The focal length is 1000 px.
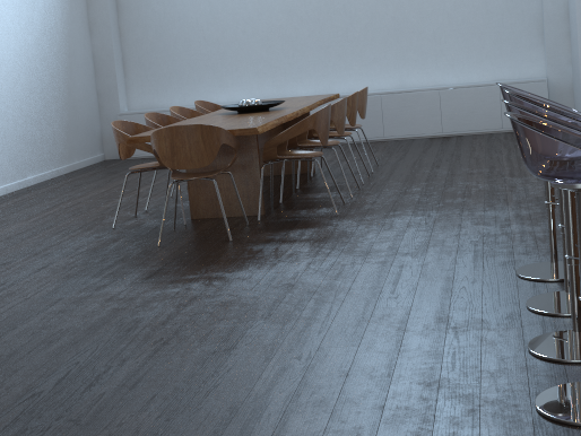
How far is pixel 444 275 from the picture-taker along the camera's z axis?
5424 millimetres

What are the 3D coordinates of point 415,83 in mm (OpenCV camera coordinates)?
(1623, -1755, 12929)

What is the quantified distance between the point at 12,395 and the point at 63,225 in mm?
4353

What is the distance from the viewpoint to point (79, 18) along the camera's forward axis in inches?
512

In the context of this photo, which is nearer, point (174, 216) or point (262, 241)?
point (262, 241)

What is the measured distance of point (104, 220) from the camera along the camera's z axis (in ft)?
27.5

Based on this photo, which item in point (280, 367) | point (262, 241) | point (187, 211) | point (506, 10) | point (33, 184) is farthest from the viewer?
point (506, 10)

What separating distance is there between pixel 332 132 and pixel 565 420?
20.9 ft

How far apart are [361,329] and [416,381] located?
77cm

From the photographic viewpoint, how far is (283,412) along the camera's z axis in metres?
3.63

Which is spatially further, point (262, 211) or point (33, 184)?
point (33, 184)

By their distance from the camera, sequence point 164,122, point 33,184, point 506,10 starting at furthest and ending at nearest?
point 506,10, point 33,184, point 164,122

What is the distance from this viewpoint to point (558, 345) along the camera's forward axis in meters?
4.03

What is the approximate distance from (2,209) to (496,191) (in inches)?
185

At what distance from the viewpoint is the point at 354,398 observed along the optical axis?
12.2 feet

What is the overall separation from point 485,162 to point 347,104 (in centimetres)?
169

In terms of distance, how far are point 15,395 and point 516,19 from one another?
986 cm

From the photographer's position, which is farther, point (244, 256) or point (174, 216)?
point (174, 216)

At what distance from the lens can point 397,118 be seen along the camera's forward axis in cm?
1260

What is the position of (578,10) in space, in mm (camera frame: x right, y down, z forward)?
(2208, -1591, 7589)

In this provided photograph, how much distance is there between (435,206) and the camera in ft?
24.9

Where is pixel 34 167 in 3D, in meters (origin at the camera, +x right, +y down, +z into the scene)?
(-2.94, -0.58, 11.56)

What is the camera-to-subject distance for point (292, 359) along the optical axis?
4225 millimetres
